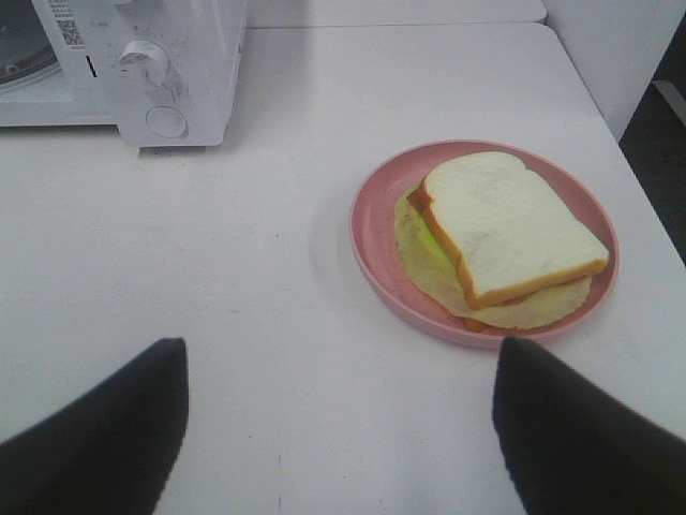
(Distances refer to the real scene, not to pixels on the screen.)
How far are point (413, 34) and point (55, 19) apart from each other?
1.361ft

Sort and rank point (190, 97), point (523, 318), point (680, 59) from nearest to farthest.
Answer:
point (523, 318) → point (190, 97) → point (680, 59)

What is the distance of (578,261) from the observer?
1.267ft

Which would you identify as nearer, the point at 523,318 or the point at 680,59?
the point at 523,318

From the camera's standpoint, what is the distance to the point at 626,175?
0.52 metres

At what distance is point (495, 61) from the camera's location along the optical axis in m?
0.64

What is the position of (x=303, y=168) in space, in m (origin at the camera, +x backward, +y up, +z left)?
(-0.521, 0.066, 0.038)

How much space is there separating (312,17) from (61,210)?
0.40 metres

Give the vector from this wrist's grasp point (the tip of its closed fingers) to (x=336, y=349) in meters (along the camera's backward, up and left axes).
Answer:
(-0.276, -0.052, 0.005)

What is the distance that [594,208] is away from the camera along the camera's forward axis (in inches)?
17.57

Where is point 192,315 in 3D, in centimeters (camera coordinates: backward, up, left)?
(-41.5, -6.1, 11.6)

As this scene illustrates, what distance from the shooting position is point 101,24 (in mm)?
418

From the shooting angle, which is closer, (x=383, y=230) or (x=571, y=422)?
(x=571, y=422)

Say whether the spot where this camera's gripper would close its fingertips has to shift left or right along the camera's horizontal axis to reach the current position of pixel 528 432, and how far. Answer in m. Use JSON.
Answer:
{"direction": "right", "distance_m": 0.036}

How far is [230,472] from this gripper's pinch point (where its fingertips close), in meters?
0.26

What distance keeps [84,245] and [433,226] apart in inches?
11.65

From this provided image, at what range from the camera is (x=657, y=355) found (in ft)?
1.29

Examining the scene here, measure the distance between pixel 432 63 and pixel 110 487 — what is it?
62.2 cm

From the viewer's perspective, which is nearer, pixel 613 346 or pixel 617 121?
pixel 613 346

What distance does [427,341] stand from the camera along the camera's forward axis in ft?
1.31

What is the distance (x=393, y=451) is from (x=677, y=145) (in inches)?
68.61

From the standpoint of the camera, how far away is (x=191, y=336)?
1.328ft

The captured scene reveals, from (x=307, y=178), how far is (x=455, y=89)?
0.21 meters

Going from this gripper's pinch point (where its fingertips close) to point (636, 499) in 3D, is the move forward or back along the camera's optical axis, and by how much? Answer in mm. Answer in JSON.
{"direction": "back", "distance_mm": 50}

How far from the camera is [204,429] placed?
359 millimetres

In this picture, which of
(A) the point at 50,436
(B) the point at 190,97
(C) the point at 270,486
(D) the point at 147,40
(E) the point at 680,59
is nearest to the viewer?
(A) the point at 50,436

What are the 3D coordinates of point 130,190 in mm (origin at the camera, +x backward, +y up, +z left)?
(-504, 44, 198)
